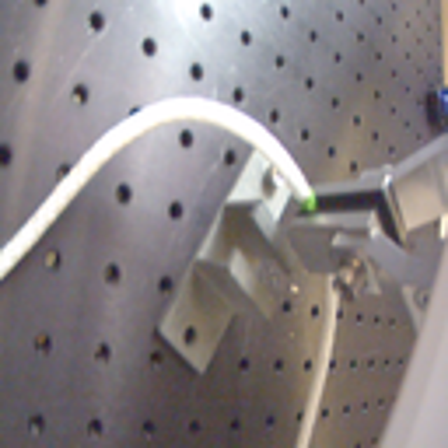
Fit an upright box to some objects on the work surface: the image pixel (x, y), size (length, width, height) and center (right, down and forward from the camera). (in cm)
1. metal bracket: [218, 285]; [8.2, 3.0, 2.9]; [0.9, 1.2, 16.3] cm

